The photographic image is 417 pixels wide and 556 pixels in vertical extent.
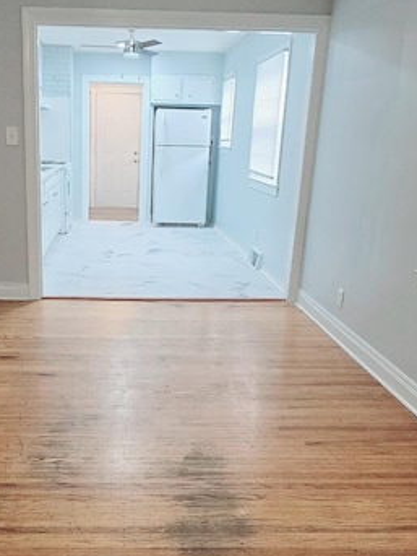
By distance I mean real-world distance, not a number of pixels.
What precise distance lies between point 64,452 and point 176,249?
4.55 metres

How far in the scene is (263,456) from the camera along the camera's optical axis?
231cm

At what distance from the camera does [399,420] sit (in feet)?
9.07

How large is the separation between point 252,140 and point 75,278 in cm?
262

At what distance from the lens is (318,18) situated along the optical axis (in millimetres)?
4150

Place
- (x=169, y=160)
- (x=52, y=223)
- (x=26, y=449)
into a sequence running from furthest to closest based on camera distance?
(x=169, y=160)
(x=52, y=223)
(x=26, y=449)

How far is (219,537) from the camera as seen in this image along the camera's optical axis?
178 cm

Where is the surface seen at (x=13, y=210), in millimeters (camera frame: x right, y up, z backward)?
(-1539, 506, -4032)

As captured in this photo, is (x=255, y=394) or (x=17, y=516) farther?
(x=255, y=394)

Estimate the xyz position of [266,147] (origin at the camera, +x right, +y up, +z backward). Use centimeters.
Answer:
(53, 129, -569)

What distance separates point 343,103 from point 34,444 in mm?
3015

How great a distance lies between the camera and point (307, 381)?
3.13 meters

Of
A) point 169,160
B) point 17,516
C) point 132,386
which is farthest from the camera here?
point 169,160

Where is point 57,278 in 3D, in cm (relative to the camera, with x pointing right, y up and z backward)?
(-148, -3, -498)

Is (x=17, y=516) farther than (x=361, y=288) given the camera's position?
No

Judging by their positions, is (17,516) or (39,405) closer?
(17,516)

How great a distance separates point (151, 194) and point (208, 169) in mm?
925

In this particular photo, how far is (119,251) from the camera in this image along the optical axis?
6.28 meters

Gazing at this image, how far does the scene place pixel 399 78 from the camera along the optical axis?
3.19 metres

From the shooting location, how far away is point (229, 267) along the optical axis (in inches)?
231

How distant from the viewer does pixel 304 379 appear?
3151 millimetres

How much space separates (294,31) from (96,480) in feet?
11.6

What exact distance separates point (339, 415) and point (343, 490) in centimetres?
66
